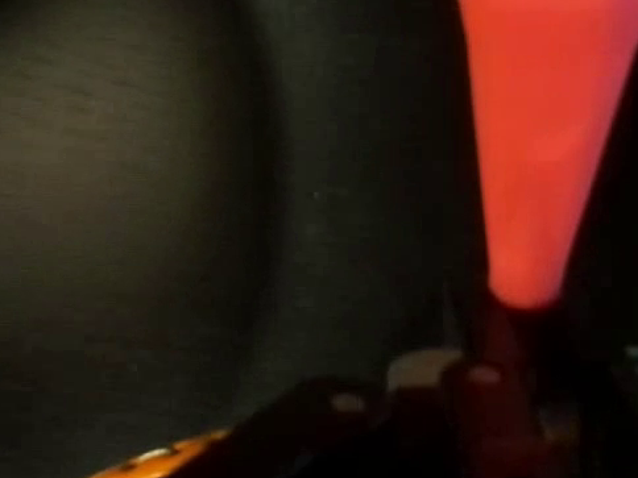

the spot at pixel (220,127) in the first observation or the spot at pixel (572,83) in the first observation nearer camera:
The spot at pixel (572,83) in the first observation
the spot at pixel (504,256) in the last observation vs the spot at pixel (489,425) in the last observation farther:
The spot at pixel (504,256) in the last observation
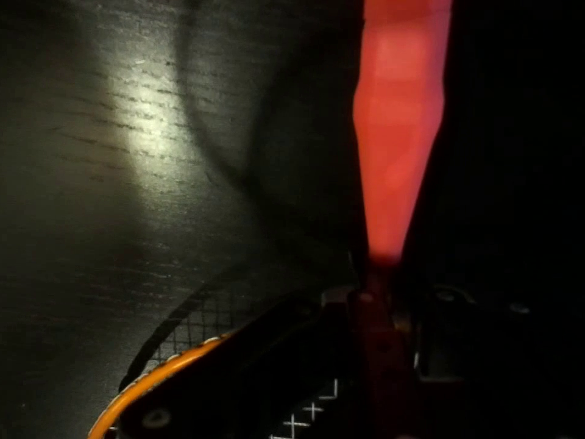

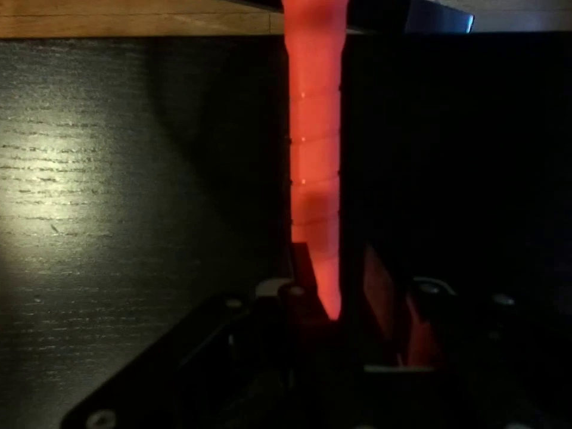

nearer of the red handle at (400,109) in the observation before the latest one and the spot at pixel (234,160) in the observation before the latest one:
The red handle at (400,109) in the observation before the latest one
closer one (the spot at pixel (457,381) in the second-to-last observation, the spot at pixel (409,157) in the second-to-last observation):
The spot at pixel (457,381) in the second-to-last observation
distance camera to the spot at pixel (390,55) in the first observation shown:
414 millimetres
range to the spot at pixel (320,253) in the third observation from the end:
435 millimetres
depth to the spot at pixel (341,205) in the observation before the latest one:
188 millimetres
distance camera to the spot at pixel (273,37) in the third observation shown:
215 millimetres
